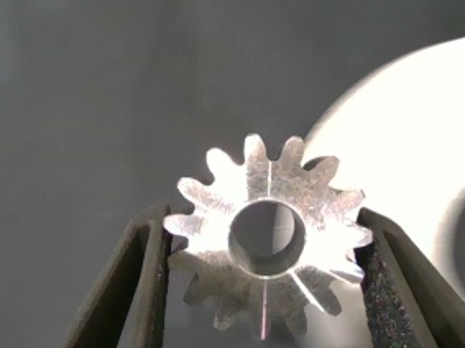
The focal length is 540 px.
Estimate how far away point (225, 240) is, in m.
0.11
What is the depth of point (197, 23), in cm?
18.4
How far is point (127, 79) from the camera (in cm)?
18.7
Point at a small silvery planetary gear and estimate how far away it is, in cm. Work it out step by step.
Position in the image: (268, 286)
Endpoints: (251, 135), (283, 319)
Apparent size = √((283 - 251)² + (319 - 135)²) = 187 px
Real size ≈ 3.8 cm
Depth = focal length × real size / apparent size = 540 × 3.8 / 187 = 11.0 cm
